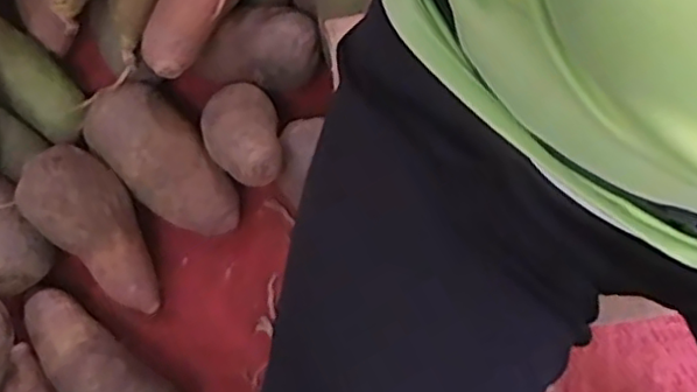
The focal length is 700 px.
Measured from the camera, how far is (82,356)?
581mm

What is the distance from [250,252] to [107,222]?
142mm

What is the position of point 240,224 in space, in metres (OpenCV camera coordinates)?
(-0.107, 0.028, 0.683)

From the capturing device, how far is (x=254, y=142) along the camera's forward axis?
57.1 centimetres

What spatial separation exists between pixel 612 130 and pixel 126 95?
0.47 metres

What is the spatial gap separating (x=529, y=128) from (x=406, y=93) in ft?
0.25

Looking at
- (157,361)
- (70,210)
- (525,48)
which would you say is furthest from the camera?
(157,361)

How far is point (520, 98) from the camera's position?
1.058ft

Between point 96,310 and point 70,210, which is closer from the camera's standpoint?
point 70,210

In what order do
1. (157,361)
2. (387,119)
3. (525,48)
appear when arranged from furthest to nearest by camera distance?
(157,361) > (387,119) > (525,48)

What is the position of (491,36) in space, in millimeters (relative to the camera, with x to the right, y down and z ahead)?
(64, -72, 322)

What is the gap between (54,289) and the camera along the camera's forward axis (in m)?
0.63

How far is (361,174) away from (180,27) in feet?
0.98

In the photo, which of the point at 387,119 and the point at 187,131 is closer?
the point at 387,119

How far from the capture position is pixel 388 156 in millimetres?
377

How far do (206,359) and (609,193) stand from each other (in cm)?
44.1

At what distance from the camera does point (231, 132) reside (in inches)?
23.26

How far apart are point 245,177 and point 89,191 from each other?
13.8cm

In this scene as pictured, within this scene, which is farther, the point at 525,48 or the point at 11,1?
the point at 11,1

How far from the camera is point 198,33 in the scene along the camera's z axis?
0.61 m

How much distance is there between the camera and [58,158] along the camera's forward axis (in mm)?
591

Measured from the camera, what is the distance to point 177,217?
0.64m

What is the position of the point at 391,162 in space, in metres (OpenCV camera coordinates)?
(0.022, -0.018, 0.376)
